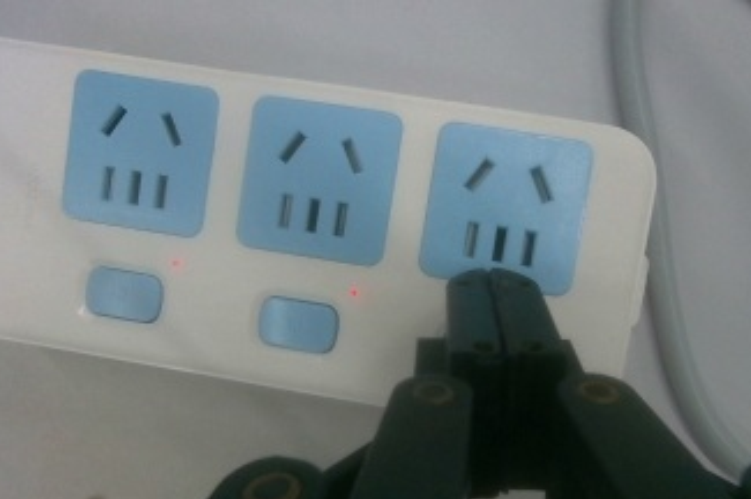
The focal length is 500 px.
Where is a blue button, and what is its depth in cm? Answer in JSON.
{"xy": [296, 322], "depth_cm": 11.4}
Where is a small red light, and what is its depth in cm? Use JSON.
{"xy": [352, 292], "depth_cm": 11.3}
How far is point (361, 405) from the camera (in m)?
0.144
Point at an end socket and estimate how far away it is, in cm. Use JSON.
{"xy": [504, 211], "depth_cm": 11.0}
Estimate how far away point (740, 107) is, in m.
0.135
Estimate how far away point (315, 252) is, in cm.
11.3
